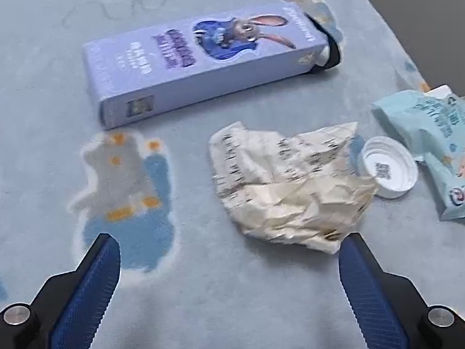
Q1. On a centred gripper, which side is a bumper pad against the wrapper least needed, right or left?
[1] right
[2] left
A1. 2

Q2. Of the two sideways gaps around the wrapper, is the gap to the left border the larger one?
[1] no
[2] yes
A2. 2

